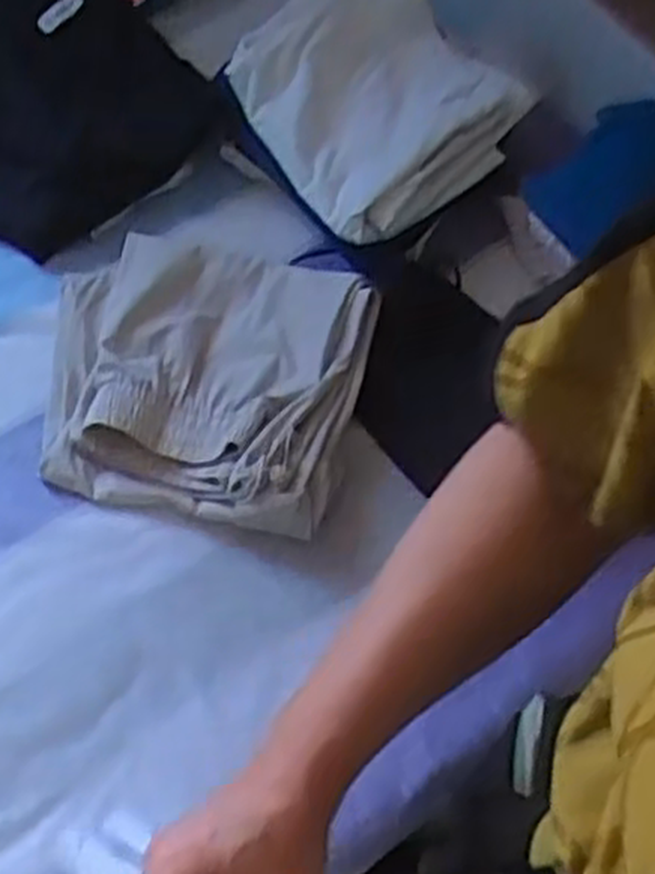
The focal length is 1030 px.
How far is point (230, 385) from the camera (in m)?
0.912
